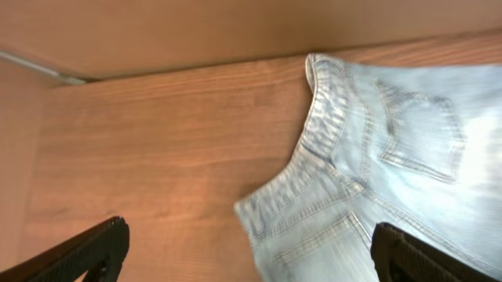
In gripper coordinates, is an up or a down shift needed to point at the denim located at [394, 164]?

Down.

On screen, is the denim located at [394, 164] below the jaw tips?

No.

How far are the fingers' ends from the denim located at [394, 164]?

0.319 m.

